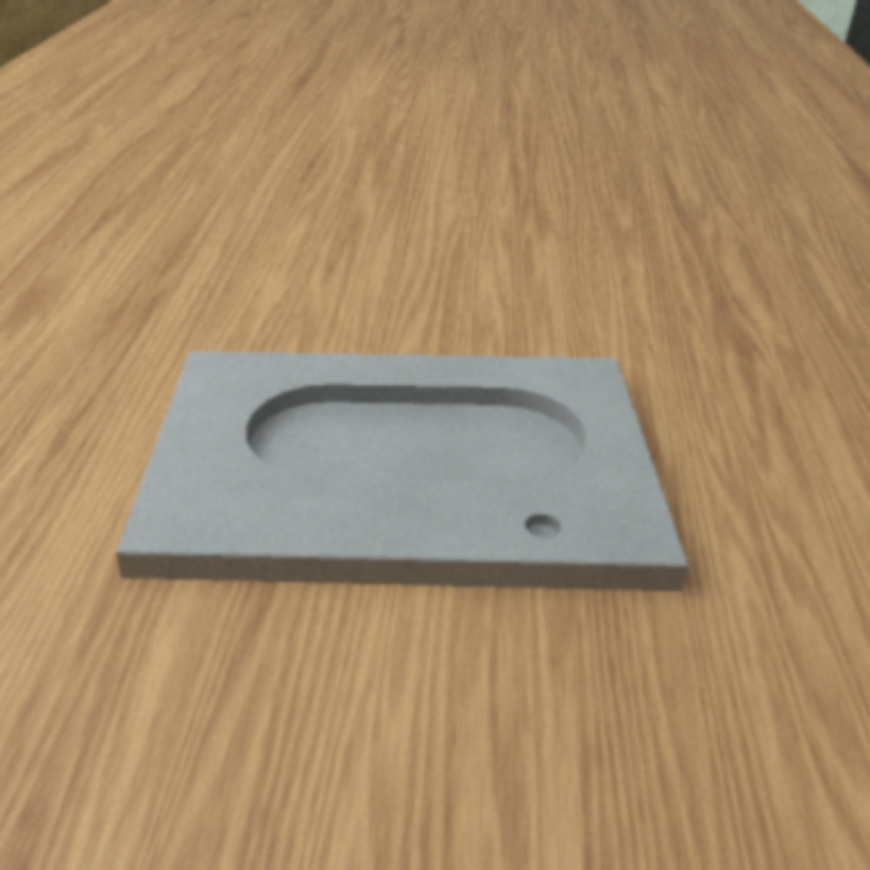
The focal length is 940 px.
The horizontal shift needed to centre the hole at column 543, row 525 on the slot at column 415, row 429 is 57 mm.
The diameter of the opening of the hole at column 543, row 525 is 10 mm.
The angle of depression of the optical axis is 36°.
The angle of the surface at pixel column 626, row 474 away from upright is 90°.
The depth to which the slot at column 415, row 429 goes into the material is 7 mm.
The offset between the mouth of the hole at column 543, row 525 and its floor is 4 mm.
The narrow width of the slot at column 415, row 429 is 51 mm.
